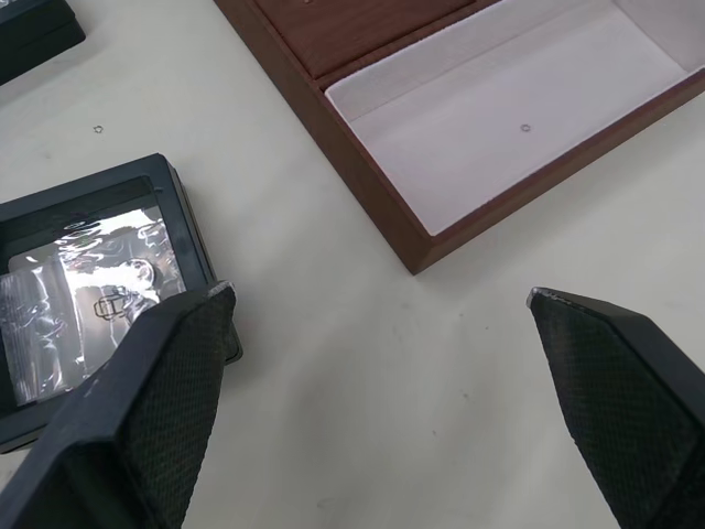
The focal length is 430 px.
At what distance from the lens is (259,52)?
162mm

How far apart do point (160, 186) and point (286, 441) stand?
8.6 cm

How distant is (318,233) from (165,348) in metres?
0.089

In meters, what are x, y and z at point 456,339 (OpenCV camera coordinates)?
(0.035, 0.023, 0.140)

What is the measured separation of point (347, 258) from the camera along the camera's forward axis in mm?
147

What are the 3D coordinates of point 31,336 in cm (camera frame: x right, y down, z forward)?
(-9.3, 1.9, 12.3)

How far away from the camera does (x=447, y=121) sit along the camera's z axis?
6.31 inches

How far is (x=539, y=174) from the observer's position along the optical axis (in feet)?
0.423

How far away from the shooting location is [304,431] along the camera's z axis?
12.7 centimetres

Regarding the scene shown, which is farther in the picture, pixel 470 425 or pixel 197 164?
pixel 197 164

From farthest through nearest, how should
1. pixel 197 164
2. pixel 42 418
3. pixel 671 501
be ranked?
pixel 197 164
pixel 42 418
pixel 671 501

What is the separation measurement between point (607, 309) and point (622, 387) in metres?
0.016

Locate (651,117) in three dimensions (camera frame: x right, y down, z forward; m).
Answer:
(0.108, -0.055, 0.151)

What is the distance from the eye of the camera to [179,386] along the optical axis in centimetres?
7.0

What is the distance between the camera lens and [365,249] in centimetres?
14.9

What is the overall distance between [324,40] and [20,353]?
133 mm

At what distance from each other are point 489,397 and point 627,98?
0.132 metres

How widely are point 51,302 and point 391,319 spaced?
104 millimetres

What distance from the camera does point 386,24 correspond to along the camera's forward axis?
0.144 meters

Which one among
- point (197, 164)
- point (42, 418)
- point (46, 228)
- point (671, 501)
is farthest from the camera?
point (197, 164)

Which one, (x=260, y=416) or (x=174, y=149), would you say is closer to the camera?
(x=260, y=416)

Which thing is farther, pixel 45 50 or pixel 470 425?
pixel 45 50

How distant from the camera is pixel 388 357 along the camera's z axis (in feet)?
0.451
